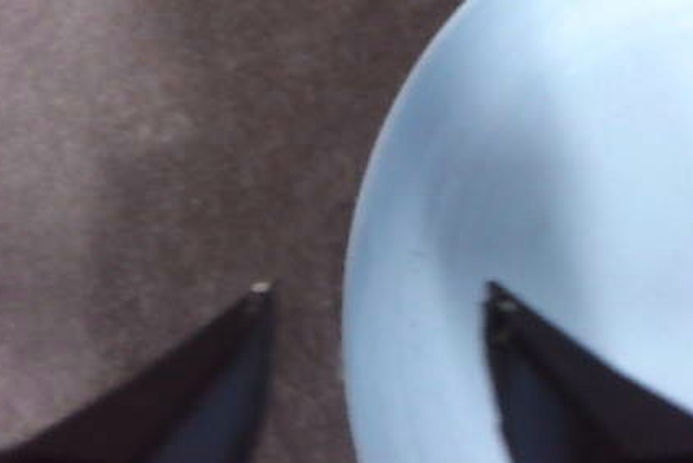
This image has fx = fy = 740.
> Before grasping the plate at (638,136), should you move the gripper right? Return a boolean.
True
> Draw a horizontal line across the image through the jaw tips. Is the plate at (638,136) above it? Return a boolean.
True.
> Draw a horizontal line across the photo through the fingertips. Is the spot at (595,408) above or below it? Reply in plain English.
The spot at (595,408) appears below the fingertips in the photo.
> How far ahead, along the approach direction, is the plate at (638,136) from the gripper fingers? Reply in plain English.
In the pointing direction, the distance still to close between the jaws and the plate at (638,136) is 61 mm.
